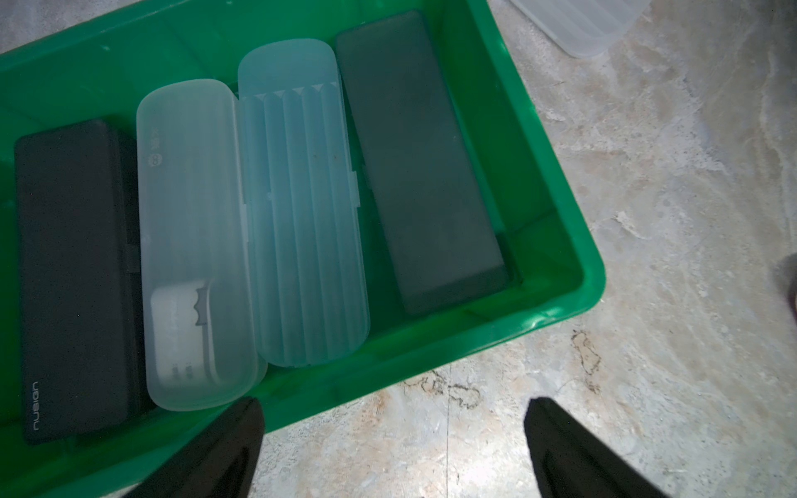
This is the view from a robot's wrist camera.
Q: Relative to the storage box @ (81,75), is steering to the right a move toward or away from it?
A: away from
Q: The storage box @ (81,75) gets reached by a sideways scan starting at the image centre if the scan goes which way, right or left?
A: left
